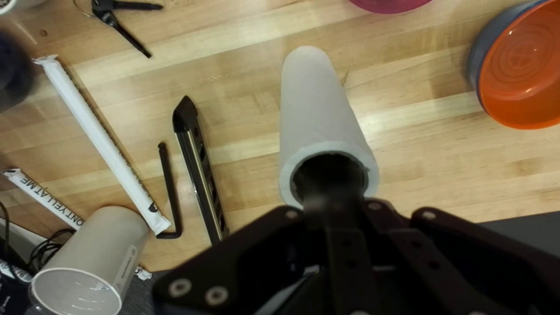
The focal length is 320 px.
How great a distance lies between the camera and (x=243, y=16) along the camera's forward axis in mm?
317

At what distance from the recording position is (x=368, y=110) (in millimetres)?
366

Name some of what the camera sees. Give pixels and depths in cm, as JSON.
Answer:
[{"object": "round orange-and-blue bowl", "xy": [521, 66], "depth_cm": 32.0}, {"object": "long black slotted bar", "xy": [202, 171], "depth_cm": 37.4}]

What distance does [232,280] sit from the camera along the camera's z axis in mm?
88

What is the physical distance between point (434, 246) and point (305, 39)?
275 mm

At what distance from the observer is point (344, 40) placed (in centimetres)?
32.6

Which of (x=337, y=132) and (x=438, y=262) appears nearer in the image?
(x=438, y=262)

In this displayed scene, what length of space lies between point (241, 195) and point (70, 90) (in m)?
0.23

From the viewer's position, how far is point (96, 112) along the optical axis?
14.89 inches

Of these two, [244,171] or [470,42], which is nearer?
[470,42]

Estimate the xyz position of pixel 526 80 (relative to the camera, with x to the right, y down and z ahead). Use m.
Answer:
(0.251, -0.079, 0.327)

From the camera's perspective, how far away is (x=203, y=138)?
0.39 metres

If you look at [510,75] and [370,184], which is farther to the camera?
[510,75]

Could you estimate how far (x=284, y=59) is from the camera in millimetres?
338

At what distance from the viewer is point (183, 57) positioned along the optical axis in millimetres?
340

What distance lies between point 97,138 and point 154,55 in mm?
128

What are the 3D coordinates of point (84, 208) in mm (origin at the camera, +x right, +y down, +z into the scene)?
(-282, 73, 462)

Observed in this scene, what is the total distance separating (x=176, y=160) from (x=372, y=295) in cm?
37.4
